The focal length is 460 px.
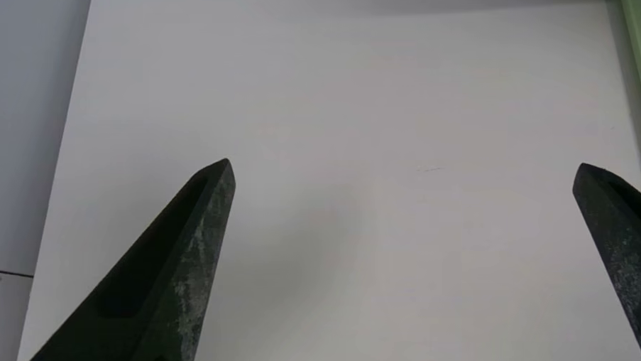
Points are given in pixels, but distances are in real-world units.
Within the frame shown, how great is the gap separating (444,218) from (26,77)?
1.049 ft

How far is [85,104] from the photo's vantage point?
38.1 centimetres

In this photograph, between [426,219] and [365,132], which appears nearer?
[426,219]

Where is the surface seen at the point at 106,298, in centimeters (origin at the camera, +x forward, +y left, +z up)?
(8.2, 3.6, -2.0)

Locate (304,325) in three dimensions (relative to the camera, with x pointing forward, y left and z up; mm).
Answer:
(289, 9, -91)

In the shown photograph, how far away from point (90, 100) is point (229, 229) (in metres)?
0.164

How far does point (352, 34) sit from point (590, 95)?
0.181 metres

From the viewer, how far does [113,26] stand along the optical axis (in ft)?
1.326

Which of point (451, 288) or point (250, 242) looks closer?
point (451, 288)

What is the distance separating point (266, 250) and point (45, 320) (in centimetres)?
15.5

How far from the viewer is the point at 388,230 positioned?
0.982ft

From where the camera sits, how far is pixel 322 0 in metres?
0.374

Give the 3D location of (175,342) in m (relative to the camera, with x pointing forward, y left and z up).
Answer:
(0.085, 0.026, -0.029)

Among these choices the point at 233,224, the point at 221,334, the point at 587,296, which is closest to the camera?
the point at 587,296

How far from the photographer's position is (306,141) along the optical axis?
0.333 m

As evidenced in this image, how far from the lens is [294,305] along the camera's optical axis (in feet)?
0.966

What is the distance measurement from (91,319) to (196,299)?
0.023 m

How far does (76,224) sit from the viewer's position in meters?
0.345

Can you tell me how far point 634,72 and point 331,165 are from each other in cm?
22.6

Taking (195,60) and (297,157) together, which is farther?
(195,60)

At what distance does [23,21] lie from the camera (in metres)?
0.360

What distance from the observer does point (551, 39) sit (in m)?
0.324

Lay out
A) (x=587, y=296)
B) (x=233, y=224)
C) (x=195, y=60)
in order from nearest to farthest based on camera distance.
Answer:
(x=587, y=296) < (x=233, y=224) < (x=195, y=60)
